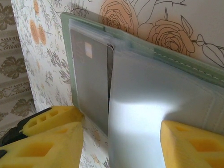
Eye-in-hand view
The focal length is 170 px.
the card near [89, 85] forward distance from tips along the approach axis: 5.2 cm
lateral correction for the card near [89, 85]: Left
